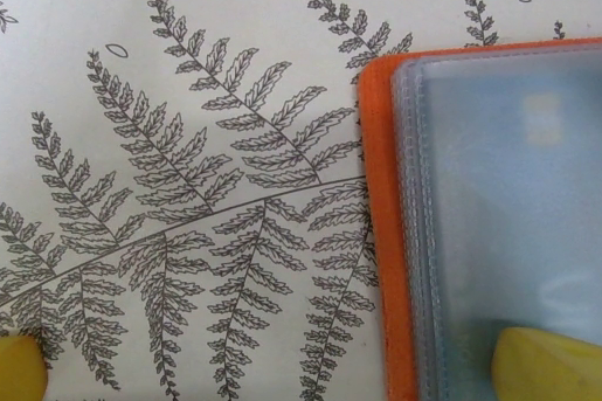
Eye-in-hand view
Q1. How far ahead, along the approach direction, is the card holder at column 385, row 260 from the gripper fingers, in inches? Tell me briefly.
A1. Looks like 0.5 inches.

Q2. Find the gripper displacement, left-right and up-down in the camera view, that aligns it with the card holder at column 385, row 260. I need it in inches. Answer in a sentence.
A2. The offset is 1.0 inches to the right and 0.6 inches up.

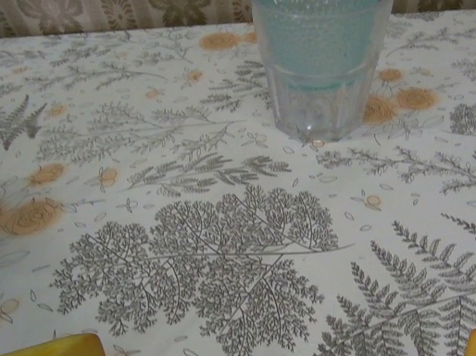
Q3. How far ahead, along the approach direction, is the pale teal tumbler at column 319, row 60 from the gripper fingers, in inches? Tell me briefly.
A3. Looks like 6.0 inches.

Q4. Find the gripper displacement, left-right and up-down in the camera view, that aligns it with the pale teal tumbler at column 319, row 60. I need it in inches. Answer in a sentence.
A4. The offset is 0.9 inches to the right and 2.5 inches up.

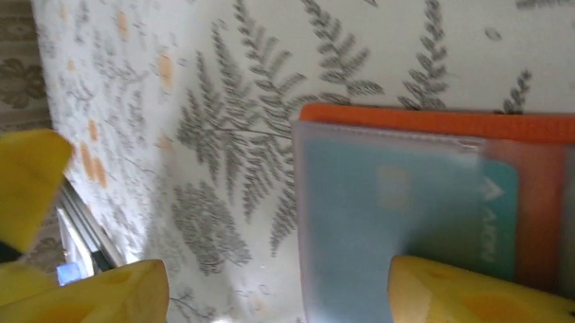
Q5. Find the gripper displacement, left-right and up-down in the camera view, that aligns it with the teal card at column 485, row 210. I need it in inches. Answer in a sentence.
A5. The offset is 1.7 inches to the right and 0.9 inches up.

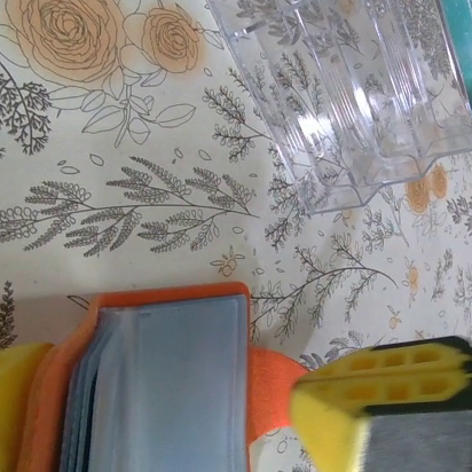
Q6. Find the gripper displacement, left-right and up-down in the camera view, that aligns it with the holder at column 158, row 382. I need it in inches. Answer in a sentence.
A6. The offset is 1.8 inches to the left and 2.4 inches down.

